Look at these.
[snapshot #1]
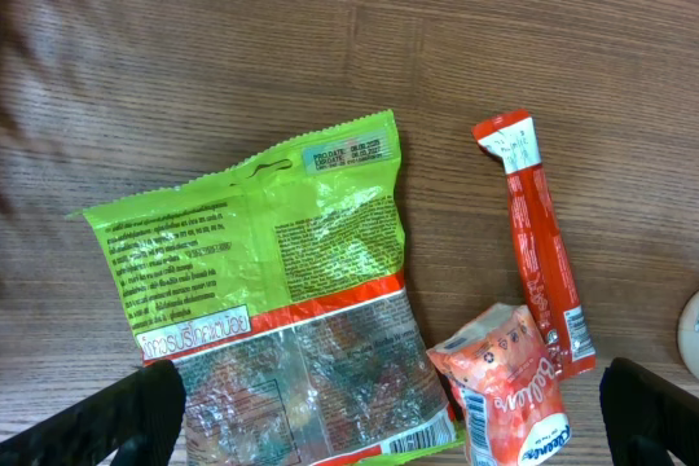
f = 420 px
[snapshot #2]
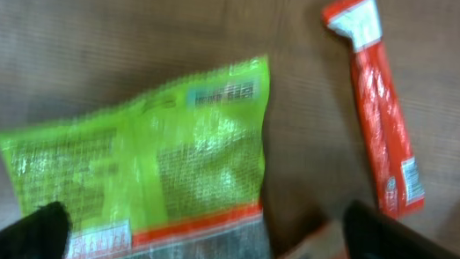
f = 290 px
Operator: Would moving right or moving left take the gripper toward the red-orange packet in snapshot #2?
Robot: Right.
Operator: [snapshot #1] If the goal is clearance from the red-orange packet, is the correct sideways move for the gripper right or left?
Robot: Left.
